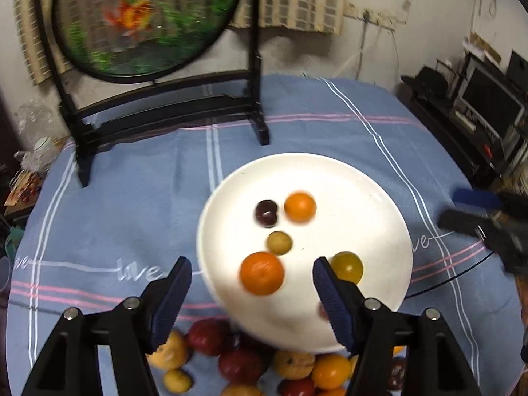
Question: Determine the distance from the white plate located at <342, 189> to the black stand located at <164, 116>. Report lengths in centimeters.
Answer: It comes to 32.0 centimeters.

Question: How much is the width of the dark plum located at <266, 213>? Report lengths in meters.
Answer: The dark plum located at <266, 213>: about 0.026 meters.

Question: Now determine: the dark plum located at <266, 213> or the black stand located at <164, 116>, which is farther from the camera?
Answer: I think the black stand.

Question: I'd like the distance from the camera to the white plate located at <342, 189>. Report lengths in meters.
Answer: I'd say 0.297 meters.

